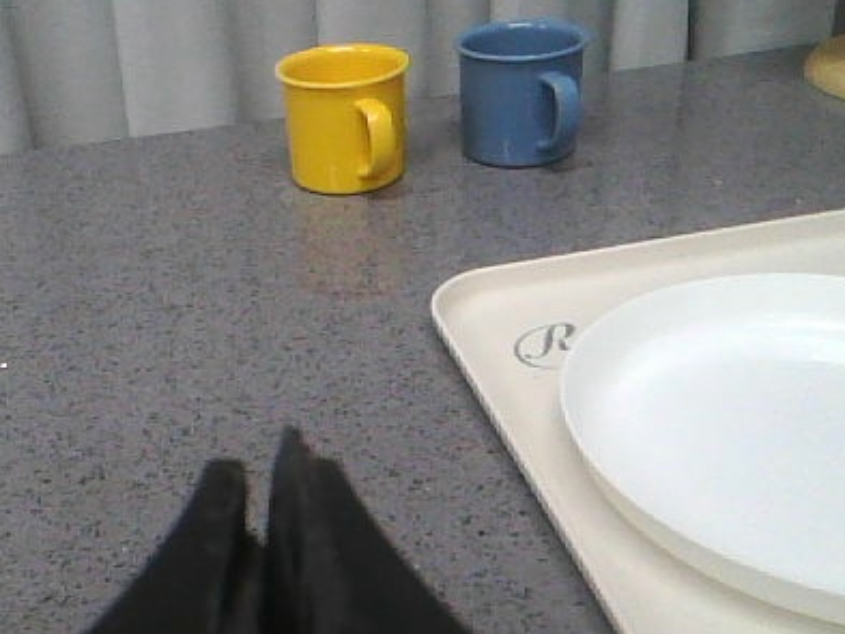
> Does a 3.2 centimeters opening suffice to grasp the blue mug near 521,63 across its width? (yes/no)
No.
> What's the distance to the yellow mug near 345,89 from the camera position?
Approximately 57.1 centimeters.
